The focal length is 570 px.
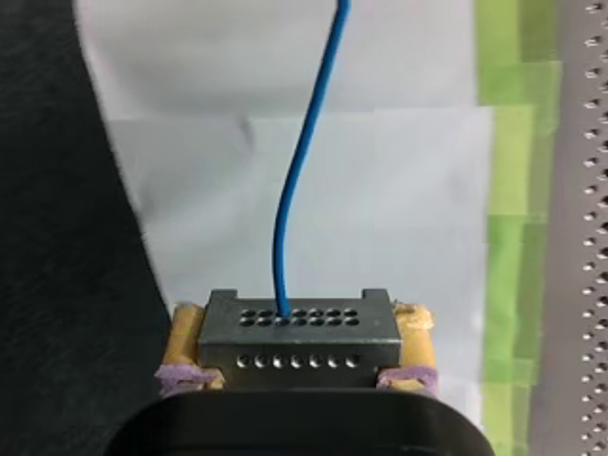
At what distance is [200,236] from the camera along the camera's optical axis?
50.4 cm

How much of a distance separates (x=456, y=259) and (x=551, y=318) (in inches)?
3.29

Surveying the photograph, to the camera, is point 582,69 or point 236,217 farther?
point 236,217

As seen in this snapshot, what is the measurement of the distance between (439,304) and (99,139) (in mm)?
315

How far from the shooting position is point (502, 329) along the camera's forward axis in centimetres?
45.3

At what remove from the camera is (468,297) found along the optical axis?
0.452 m

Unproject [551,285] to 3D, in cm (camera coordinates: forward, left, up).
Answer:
(43.0, -18.4, -4.3)

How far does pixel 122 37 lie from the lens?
450mm

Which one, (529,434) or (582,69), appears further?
(529,434)

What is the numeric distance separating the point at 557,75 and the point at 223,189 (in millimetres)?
261

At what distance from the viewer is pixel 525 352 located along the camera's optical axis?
456 mm

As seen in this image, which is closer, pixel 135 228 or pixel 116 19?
pixel 116 19

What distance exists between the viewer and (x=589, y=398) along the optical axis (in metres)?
0.458

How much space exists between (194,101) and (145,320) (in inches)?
8.26

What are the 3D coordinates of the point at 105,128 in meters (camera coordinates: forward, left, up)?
(0.488, 0.169, 0.085)

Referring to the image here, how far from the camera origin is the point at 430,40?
391 mm

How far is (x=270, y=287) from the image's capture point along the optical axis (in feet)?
1.665
